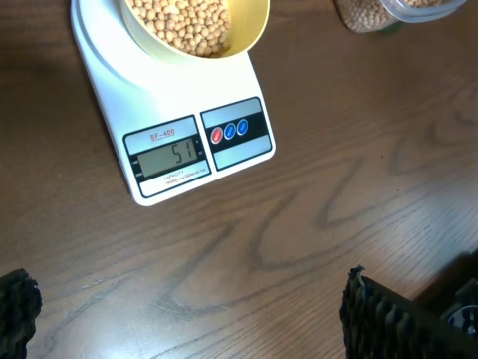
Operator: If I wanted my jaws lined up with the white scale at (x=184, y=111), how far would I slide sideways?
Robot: left 0.7 cm
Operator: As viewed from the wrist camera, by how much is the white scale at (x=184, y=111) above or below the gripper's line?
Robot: up 0.1 cm
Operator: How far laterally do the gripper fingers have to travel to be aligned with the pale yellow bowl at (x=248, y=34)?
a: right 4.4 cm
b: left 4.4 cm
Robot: a: right 4.4 cm
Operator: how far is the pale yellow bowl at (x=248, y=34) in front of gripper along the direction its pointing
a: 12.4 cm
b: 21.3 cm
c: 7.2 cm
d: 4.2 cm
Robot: b: 21.3 cm
